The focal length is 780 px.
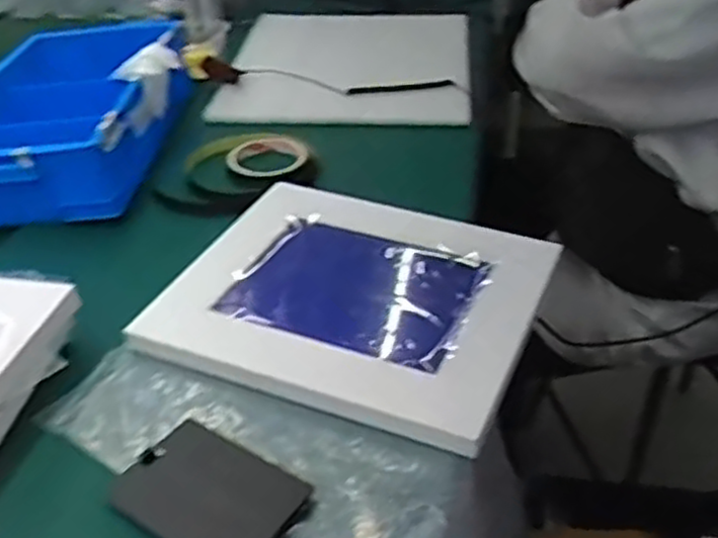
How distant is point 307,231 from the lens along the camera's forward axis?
728 mm

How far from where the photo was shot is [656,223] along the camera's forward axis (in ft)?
2.95

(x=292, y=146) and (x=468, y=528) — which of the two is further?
(x=292, y=146)

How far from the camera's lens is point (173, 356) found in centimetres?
63.3

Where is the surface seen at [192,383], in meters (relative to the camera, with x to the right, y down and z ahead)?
(-0.128, 0.089, 0.614)

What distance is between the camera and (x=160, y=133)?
896 millimetres

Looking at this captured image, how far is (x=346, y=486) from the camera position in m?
0.53

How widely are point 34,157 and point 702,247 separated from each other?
2.371 ft

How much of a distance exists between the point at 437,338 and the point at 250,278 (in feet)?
0.59

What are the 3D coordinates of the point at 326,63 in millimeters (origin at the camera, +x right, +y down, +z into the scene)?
(-49, -312, 1192)

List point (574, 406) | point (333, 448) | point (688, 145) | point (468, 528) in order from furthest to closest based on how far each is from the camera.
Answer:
point (574, 406) > point (688, 145) > point (333, 448) > point (468, 528)

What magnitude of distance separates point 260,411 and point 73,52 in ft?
2.04

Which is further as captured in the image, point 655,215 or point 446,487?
point 655,215

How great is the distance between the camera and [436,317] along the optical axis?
2.121ft

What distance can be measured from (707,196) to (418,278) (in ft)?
1.65

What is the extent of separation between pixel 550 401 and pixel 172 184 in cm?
75.3

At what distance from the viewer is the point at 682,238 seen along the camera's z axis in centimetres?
89.2

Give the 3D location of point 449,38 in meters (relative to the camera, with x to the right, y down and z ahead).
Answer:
(0.125, -0.319, 1.081)

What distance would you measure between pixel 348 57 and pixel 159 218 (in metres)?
0.49

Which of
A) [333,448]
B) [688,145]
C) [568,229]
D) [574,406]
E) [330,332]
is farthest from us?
[574,406]

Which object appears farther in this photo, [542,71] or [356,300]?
[542,71]

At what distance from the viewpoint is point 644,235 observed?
91.2 cm

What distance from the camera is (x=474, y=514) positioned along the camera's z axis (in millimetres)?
524
